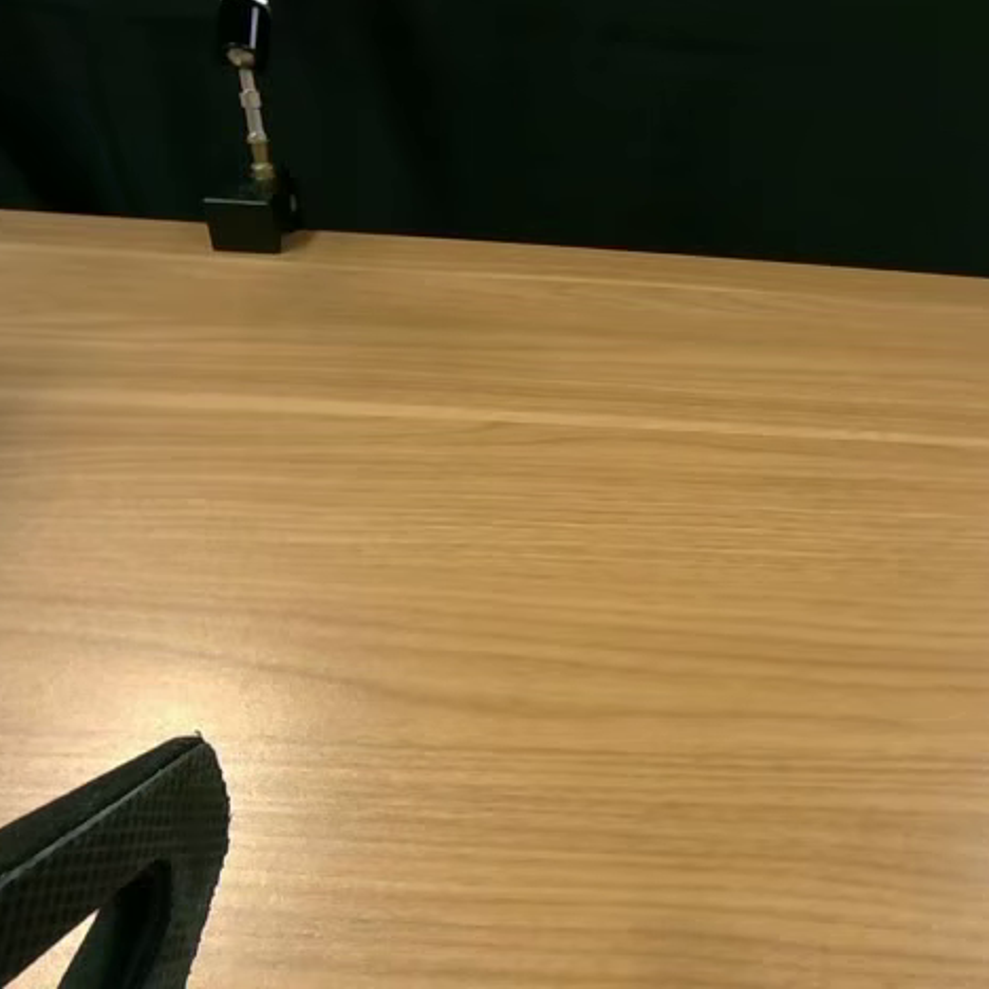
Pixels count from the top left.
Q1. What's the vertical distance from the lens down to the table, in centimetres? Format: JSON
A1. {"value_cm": 22.7}

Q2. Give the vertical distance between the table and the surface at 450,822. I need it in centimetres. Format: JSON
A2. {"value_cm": 0.0}

